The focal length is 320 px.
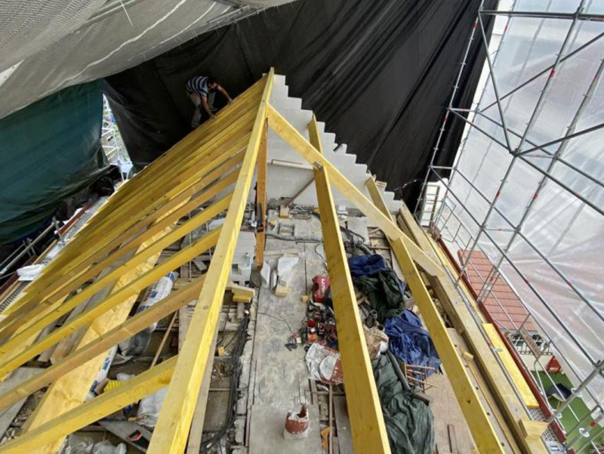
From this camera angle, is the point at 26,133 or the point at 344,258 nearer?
the point at 344,258

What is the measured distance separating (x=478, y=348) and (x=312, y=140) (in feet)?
13.6

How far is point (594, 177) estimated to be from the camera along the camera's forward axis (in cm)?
373

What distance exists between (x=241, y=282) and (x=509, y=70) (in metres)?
5.94

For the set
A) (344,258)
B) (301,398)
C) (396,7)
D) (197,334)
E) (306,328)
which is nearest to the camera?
(197,334)

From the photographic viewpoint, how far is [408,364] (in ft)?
15.0

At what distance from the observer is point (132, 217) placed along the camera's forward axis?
3.41 metres

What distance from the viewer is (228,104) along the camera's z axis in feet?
20.5

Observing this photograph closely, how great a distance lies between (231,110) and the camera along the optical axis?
551cm

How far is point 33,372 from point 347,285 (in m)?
2.93

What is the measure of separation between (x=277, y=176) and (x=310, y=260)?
2093mm

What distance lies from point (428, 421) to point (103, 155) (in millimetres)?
7289

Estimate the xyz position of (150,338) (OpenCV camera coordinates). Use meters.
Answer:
(-2.10, 1.54, 4.43)

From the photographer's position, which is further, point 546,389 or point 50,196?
point 546,389

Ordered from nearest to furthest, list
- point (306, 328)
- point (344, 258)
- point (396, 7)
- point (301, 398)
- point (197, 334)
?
point (197, 334)
point (344, 258)
point (301, 398)
point (306, 328)
point (396, 7)

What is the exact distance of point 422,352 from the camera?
15.5ft

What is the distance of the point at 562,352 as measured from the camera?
4082 mm

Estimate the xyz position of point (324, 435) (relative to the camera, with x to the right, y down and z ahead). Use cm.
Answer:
(27, 248, 380)

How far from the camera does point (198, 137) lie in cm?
538

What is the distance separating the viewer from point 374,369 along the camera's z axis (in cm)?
441

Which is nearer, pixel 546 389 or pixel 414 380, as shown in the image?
pixel 414 380

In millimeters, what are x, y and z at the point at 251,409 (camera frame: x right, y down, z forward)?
(-623, 2269, 3971)

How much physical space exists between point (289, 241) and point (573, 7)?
5.54m
